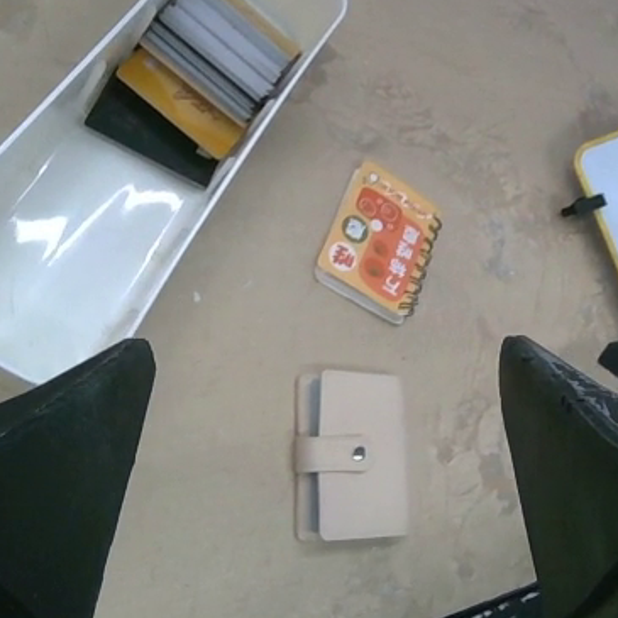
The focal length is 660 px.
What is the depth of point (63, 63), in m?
0.42
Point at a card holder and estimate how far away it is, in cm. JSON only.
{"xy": [349, 413], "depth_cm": 43.4}
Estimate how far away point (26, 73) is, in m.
0.41
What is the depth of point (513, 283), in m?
0.58
